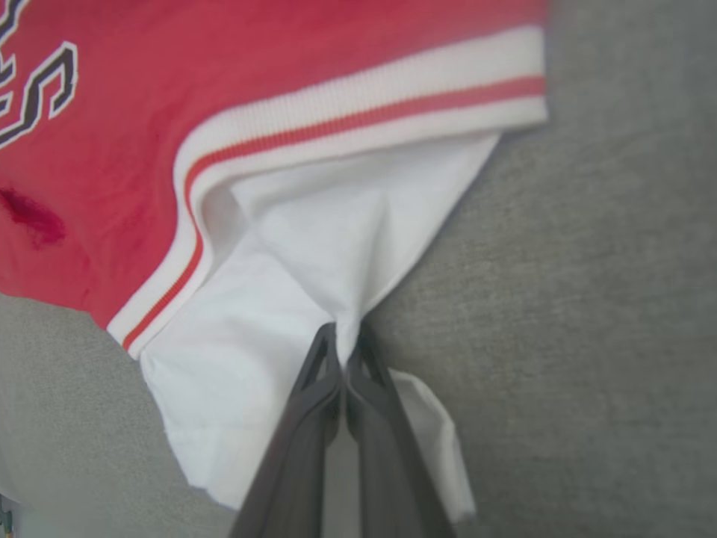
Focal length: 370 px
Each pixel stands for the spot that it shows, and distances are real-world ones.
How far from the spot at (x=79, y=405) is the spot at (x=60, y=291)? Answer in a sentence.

The spot at (x=79, y=405) lies at a distance from the spot at (x=60, y=291) of about 56 millimetres.

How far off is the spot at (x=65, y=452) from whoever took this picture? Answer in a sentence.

The distance from the camera to the spot at (x=65, y=452) is 173 millimetres.

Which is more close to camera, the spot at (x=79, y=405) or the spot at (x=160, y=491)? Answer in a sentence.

In the depth comparison of the spot at (x=79, y=405) and the spot at (x=160, y=491), the closer one is the spot at (x=160, y=491).

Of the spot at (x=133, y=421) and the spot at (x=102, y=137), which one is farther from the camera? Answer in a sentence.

Between the spot at (x=102, y=137) and the spot at (x=133, y=421), the greater distance from the camera belongs to the spot at (x=133, y=421).

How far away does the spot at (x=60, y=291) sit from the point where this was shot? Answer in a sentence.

From the lens, the spot at (x=60, y=291) is about 147 millimetres away.

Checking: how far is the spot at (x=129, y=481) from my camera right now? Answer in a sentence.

The spot at (x=129, y=481) lies at roughly 144 millimetres from the camera.

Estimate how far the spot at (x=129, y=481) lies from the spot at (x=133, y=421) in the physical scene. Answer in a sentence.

The estimated distance from the spot at (x=129, y=481) to the spot at (x=133, y=421) is 27 millimetres.

